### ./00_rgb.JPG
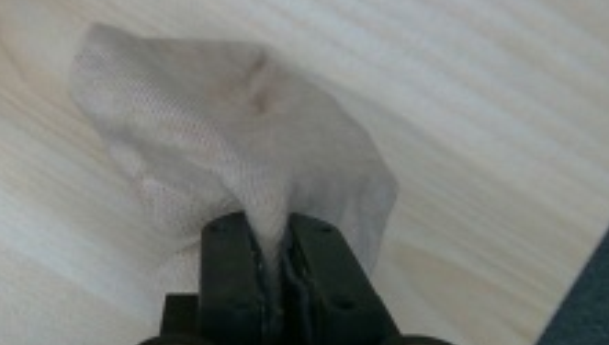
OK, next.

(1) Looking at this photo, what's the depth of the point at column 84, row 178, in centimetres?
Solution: Approximately 18.9 centimeters
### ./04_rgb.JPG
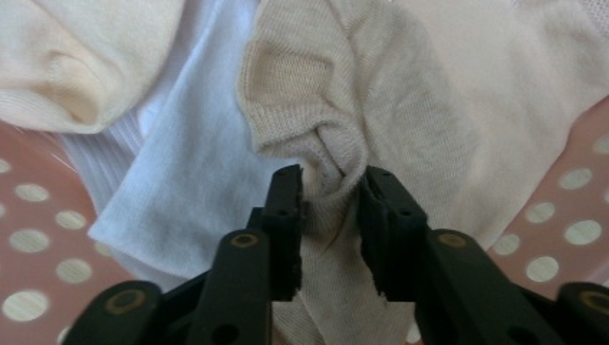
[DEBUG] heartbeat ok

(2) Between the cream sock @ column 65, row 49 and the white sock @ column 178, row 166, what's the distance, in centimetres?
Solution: Approximately 4.9 centimeters
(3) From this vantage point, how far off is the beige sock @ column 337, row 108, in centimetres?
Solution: Approximately 9.7 centimeters
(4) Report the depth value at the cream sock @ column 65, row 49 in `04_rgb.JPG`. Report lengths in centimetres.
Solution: Approximately 9.3 centimeters
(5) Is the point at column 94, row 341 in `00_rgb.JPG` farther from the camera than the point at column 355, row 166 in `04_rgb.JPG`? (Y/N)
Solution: Y
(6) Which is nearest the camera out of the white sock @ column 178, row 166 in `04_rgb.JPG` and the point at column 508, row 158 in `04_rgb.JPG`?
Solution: The white sock @ column 178, row 166 in `04_rgb.JPG`
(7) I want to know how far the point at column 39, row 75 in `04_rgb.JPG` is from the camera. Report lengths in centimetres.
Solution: Approximately 9.4 centimeters
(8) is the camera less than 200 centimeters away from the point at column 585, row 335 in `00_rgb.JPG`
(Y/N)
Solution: Y
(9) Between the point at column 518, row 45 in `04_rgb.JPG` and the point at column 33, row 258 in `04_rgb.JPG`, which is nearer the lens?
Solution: The point at column 33, row 258 in `04_rgb.JPG`
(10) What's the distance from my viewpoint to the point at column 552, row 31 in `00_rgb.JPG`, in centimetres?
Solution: Approximately 21.3 centimeters
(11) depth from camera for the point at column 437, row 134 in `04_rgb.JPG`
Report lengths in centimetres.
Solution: Approximately 10.6 centimeters
